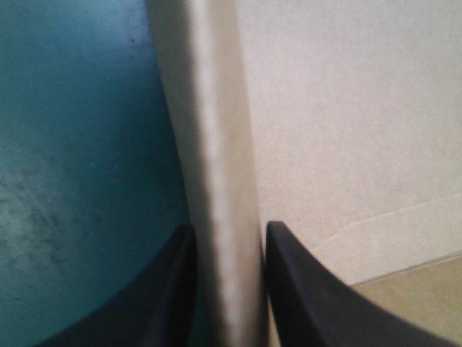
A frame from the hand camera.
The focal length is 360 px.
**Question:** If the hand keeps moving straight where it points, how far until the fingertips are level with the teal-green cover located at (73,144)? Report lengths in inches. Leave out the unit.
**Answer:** 2.0

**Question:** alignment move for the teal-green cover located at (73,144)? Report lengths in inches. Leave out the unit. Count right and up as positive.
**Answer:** -2.8, +0.8

